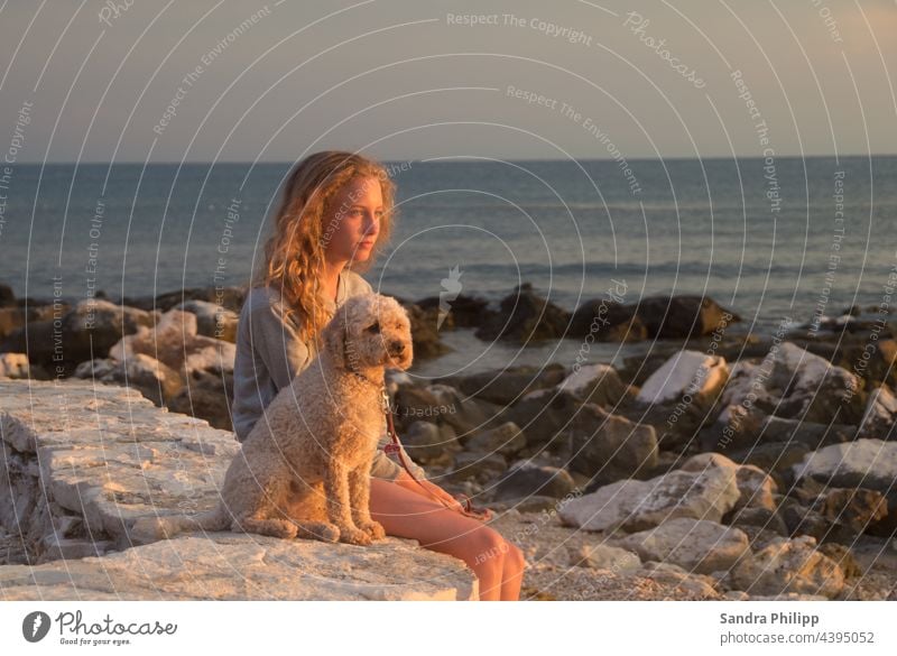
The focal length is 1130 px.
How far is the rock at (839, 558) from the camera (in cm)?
832.0
